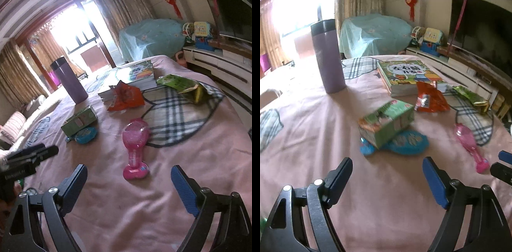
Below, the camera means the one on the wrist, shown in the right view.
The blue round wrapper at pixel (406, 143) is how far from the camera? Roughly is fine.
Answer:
Maybe 17 centimeters.
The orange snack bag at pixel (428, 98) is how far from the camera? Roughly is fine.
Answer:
Maybe 22 centimeters.
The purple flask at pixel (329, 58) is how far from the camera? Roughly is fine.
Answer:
Maybe 23 centimeters.
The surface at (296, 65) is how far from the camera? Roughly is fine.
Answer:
Maybe 220 centimeters.
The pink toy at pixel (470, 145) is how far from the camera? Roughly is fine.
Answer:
Maybe 17 centimeters.
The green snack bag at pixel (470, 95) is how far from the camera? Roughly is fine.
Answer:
Maybe 25 centimeters.
